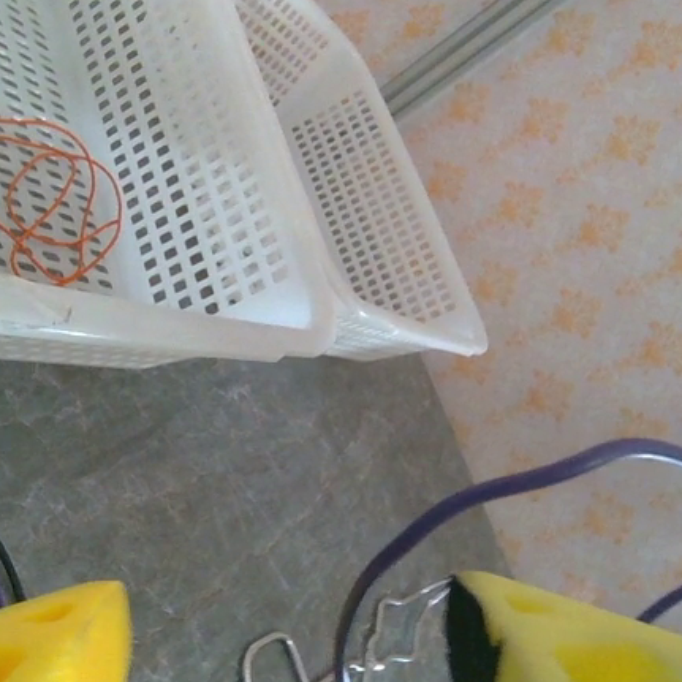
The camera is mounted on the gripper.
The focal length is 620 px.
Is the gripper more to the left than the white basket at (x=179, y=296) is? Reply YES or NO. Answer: NO
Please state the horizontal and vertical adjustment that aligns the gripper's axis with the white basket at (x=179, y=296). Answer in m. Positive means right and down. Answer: [-0.061, 0.037]
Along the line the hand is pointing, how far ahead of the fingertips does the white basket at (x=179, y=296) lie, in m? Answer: 0.255
